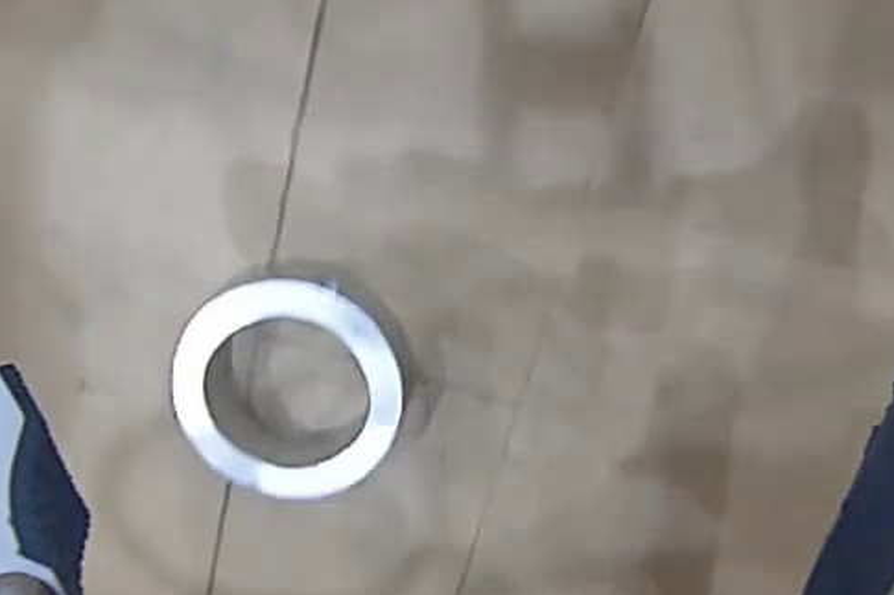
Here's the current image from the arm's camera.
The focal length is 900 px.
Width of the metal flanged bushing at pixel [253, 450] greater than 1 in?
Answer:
Yes
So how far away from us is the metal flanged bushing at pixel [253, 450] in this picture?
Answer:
About 19.7 cm
